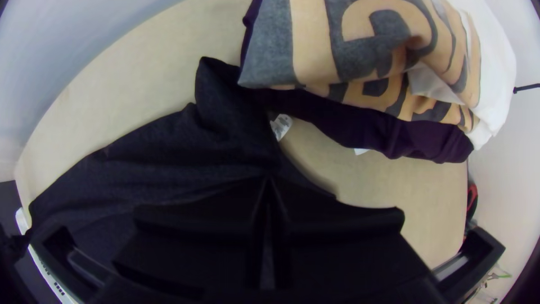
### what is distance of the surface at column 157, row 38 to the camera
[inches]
~7.6 inches

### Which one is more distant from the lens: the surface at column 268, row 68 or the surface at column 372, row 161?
the surface at column 372, row 161

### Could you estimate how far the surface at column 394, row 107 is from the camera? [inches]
~4.9 inches

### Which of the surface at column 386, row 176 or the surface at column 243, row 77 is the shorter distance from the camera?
the surface at column 243, row 77

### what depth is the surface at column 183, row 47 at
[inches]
~7.7 inches

